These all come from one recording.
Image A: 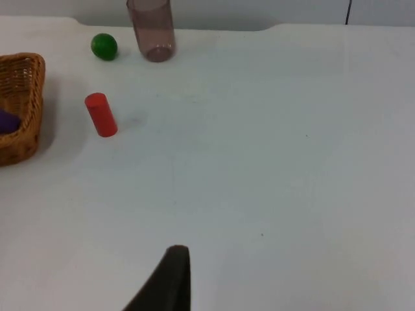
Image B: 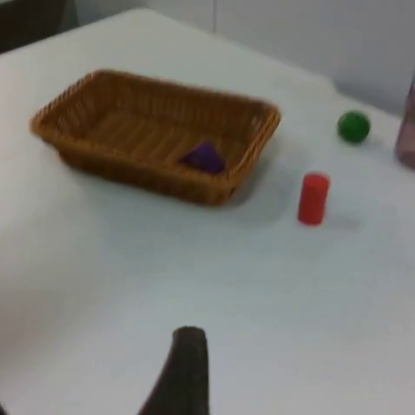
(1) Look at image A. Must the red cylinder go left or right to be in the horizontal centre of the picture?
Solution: right
